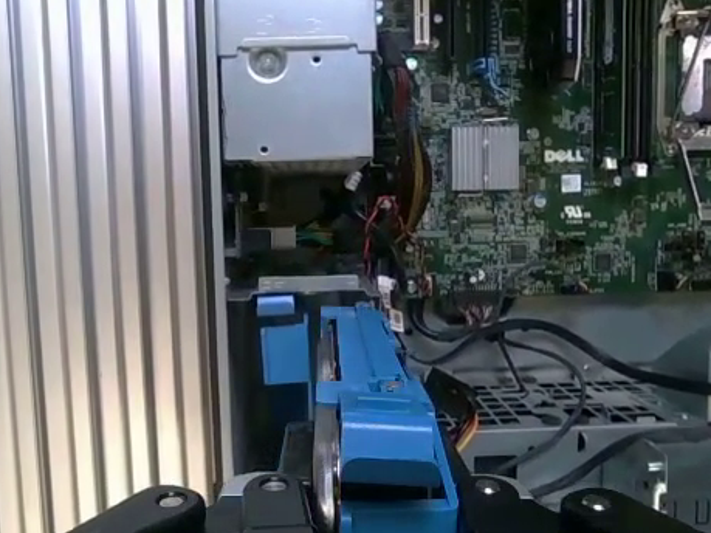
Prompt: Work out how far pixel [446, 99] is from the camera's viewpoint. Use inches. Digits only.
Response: 15.7

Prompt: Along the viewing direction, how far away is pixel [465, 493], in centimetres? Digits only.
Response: 10.8

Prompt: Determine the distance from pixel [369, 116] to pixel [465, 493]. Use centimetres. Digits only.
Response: 18.0

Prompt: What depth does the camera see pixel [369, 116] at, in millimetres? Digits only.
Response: 256

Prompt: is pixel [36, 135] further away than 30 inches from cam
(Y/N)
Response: N

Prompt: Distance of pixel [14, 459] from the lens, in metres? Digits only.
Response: 0.419

